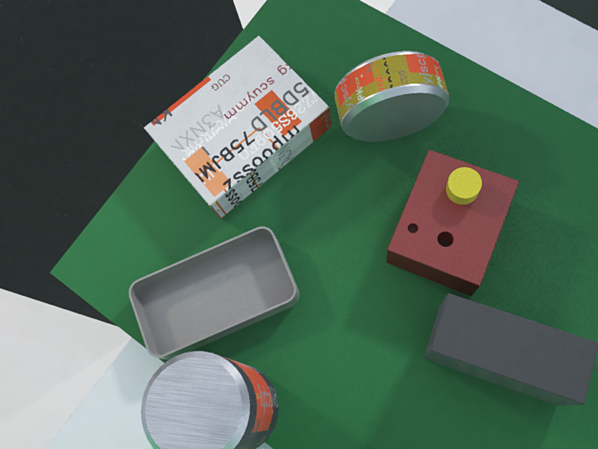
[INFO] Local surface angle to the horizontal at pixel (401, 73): 9 degrees
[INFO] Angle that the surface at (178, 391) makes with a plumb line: 90 degrees
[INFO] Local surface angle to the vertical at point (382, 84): 78 degrees
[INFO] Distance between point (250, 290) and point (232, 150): 113 millimeters
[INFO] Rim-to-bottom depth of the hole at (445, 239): 23 millimeters
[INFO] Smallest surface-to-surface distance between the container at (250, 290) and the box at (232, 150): 27 millimeters
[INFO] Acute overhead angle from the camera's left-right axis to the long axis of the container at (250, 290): 23 degrees
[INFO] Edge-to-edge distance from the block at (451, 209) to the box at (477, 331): 16 millimeters
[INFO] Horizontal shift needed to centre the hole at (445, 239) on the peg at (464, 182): 40 millimeters
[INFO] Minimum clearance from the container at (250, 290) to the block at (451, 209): 73 millimeters
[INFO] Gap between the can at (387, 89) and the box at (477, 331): 143 millimeters
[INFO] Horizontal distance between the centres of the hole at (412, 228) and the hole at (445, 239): 25 millimeters
